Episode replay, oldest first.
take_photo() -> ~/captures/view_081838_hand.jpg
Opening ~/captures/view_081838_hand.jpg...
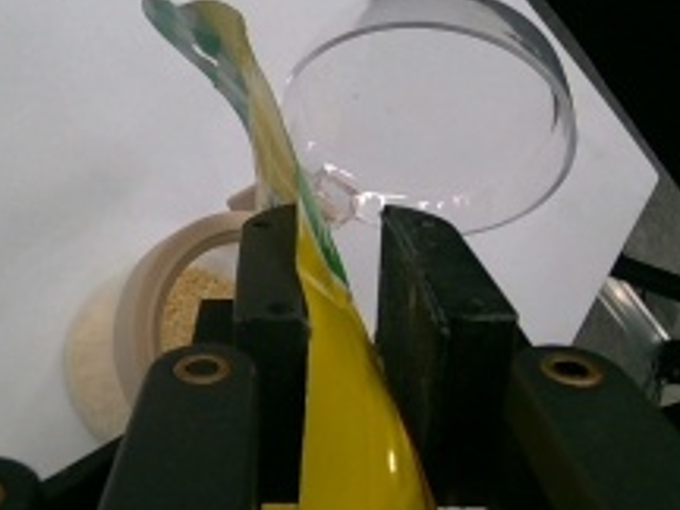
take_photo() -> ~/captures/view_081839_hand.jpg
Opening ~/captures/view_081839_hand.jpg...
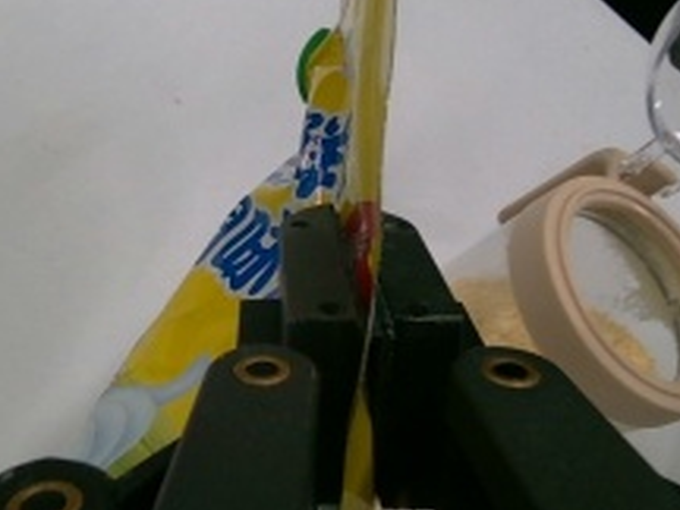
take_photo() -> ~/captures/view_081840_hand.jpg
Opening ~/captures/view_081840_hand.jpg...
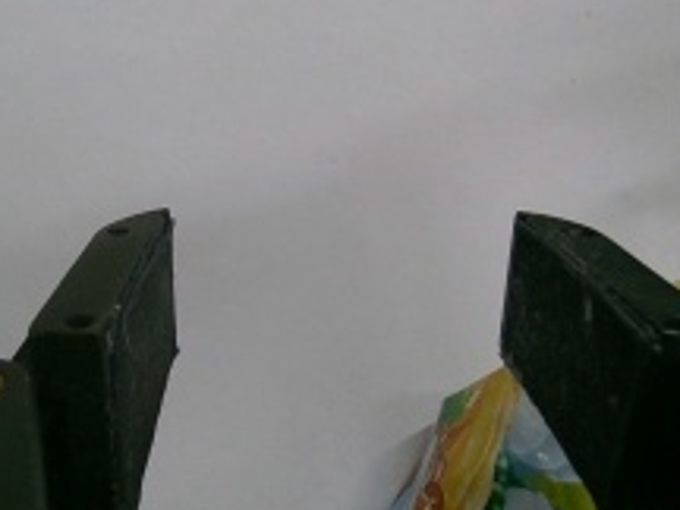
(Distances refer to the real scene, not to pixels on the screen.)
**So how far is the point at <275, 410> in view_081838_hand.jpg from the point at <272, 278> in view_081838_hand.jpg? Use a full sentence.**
The point at <275, 410> in view_081838_hand.jpg and the point at <272, 278> in view_081838_hand.jpg are 1.8 centimeters apart.

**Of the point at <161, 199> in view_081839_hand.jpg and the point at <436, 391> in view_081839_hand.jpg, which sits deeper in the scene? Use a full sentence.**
From the camera's viewpoint, the farther of the point at <161, 199> in view_081839_hand.jpg and the point at <436, 391> in view_081839_hand.jpg is the point at <161, 199> in view_081839_hand.jpg.

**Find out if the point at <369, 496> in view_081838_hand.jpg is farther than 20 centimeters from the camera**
No

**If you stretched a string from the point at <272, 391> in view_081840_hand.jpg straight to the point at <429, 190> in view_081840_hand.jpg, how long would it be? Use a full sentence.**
distance from the point at <272, 391> in view_081840_hand.jpg to the point at <429, 190> in view_081840_hand.jpg is roughly 12.2 centimeters

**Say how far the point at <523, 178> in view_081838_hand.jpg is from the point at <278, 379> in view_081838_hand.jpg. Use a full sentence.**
Going straight from the point at <523, 178> in view_081838_hand.jpg to the point at <278, 379> in view_081838_hand.jpg covers 13.0 centimeters.

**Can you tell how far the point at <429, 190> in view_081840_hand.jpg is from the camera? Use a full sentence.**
Measured from the camera, the point at <429, 190> in view_081840_hand.jpg is 30.3 centimeters away.

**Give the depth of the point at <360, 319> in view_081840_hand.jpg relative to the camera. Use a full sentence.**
Along the camera's viewing axis, the point at <360, 319> in view_081840_hand.jpg is 25.6 centimeters out.

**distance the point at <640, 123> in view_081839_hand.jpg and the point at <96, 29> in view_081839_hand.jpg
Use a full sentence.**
The vector from the point at <640, 123> in view_081839_hand.jpg to the point at <96, 29> in view_081839_hand.jpg has a length of 34.0 centimeters.

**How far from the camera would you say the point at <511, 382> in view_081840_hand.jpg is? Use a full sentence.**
The camera's distance to the point at <511, 382> in view_081840_hand.jpg comes out to 19.5 centimeters.

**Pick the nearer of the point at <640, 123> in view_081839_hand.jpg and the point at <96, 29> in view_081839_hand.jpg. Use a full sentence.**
Of the point at <640, 123> in view_081839_hand.jpg and the point at <96, 29> in view_081839_hand.jpg, nearest the camera position is the point at <96, 29> in view_081839_hand.jpg.

